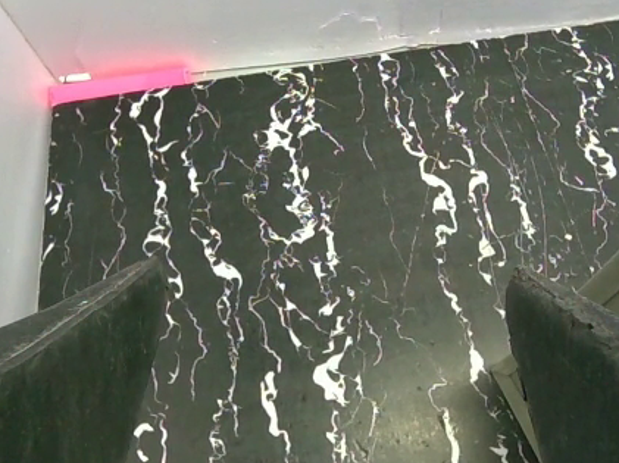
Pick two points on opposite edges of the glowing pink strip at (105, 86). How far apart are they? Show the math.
Actual size ≈ 15.8 cm
Edge pixels: (49, 95), (188, 73)
Apparent size = sqrt((188 - 49)^2 + (95 - 73)^2) = 141 px
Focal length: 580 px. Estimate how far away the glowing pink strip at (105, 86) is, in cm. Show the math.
Depth = focal length * actual size / apparent size = 580 * 15.8 / 141 = 65.0 cm
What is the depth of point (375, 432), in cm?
47.1
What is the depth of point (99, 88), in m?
0.647
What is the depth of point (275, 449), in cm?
46.8
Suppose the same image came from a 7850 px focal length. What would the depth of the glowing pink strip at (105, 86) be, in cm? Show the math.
Depth = focal length * actual size / apparent size = 7850 * 15.8 / 141 = 879.6 cm
